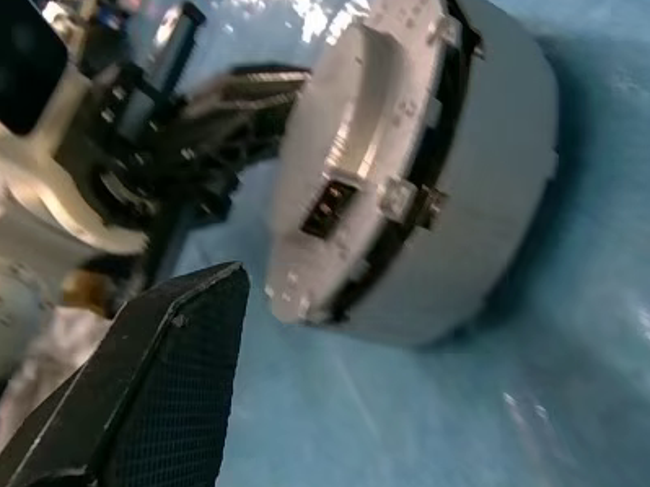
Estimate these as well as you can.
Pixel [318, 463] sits 0.186 m from the camera.
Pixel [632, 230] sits 0.114 m from the camera.
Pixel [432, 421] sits 0.149 m from the camera.
